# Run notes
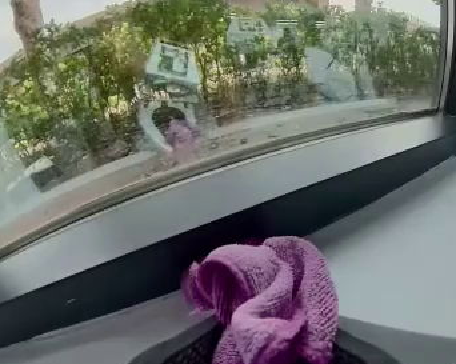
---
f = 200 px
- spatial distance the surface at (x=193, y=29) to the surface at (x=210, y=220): 0.162 meters.
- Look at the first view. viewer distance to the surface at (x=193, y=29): 0.159 meters.
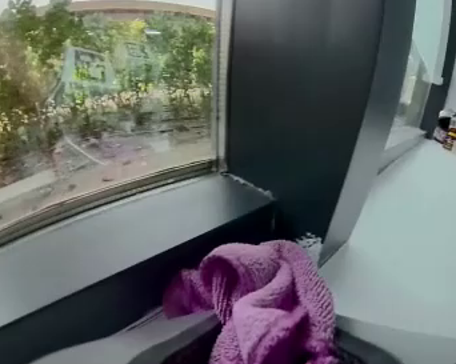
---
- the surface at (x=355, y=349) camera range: 0.049 meters.
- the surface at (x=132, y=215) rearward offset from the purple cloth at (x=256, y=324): 0.070 meters.
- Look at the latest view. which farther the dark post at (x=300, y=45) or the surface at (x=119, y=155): The surface at (x=119, y=155).
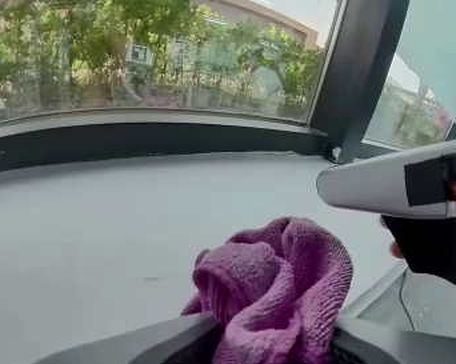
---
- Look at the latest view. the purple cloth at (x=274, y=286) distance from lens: 0.078 meters.
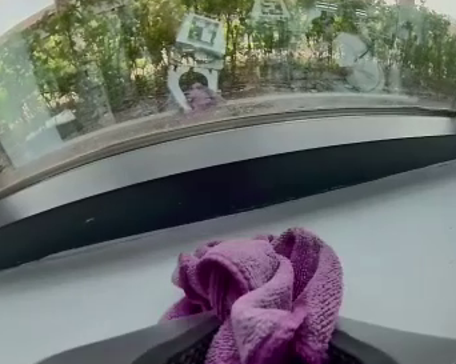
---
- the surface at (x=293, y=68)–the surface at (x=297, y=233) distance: 0.188 meters.
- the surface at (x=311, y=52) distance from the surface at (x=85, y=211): 0.268 meters.
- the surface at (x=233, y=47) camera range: 0.189 meters.
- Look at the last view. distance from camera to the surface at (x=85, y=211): 0.148 meters.
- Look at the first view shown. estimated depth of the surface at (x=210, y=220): 0.126 meters.
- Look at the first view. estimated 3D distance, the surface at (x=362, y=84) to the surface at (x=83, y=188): 0.336 meters.
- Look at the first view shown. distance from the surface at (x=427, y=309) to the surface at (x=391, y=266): 0.043 meters.
